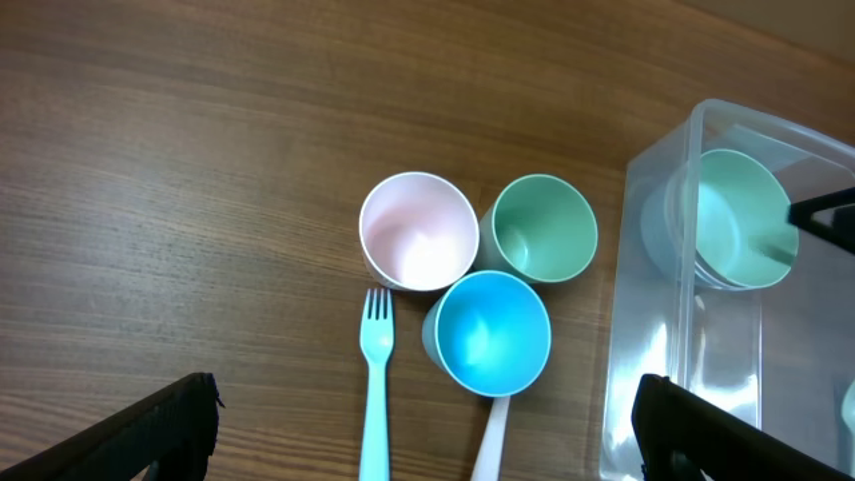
**Question:** If the container at (752, 346) were pushed to the right in the image, would it end up nearer the photo's centre?
**Answer:** no

**Question:** Turned upside down by a half turn, would the image show the container at (752, 346) in its right half?
**Answer:** no

